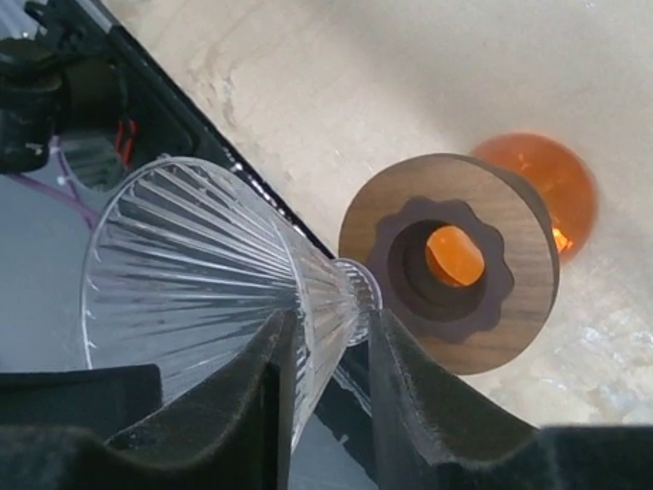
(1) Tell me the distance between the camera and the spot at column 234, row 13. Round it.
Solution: 0.46 m
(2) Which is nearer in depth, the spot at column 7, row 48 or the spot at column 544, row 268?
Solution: the spot at column 544, row 268
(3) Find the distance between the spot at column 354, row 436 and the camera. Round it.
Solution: 0.49 m
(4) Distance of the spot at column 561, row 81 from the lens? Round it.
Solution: 0.35 m
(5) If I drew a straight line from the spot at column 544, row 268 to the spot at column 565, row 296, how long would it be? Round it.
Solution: 0.16 m
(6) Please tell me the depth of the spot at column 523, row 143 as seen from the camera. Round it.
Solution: 0.37 m
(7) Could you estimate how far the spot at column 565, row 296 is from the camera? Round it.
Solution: 0.38 m
